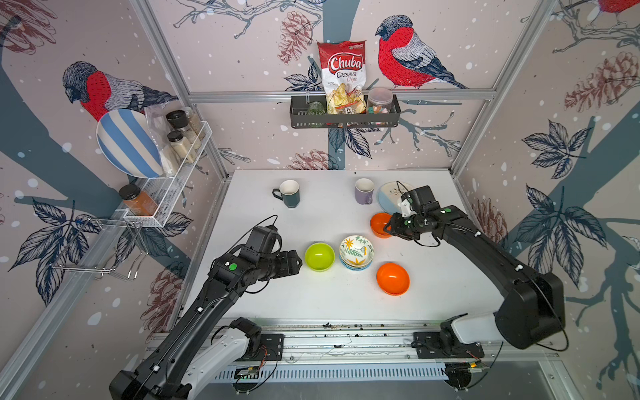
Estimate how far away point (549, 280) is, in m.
0.427
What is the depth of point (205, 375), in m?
0.503
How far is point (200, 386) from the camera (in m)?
0.496
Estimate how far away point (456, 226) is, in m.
0.559
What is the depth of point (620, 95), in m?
0.562
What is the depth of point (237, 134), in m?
1.108
